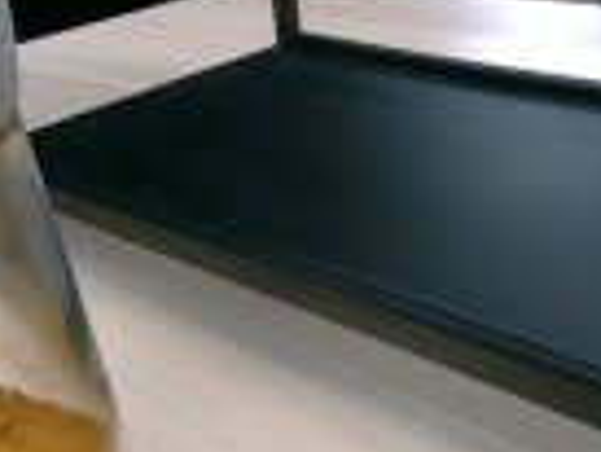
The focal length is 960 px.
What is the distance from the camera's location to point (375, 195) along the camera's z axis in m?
0.355

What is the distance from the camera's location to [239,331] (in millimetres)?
296

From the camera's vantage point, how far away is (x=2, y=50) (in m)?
0.149

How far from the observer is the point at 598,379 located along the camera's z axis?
0.234 metres

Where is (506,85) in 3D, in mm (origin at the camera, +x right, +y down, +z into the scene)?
(95, -63, 449)

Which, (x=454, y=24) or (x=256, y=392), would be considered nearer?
(x=256, y=392)

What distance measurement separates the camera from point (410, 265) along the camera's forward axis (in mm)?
305

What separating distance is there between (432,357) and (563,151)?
0.452 feet

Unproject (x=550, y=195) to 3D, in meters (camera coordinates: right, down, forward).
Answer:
(0.088, -0.010, 0.341)

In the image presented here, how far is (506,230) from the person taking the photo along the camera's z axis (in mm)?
321

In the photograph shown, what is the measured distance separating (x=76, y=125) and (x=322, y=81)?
0.122m

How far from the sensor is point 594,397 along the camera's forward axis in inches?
9.19

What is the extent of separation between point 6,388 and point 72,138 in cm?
30.0

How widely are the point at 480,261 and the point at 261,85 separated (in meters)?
0.215

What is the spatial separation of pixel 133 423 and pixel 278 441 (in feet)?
0.137

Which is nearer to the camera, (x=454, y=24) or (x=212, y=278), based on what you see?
(x=212, y=278)

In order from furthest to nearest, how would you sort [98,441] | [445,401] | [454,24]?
[454,24] > [445,401] > [98,441]

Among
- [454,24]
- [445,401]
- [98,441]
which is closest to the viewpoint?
[98,441]

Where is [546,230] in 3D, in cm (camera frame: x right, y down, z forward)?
(8.1, 0.2, 31.8)

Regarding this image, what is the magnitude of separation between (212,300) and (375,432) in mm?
93

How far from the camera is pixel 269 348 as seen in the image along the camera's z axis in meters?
0.286

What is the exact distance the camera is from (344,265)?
12.09 inches
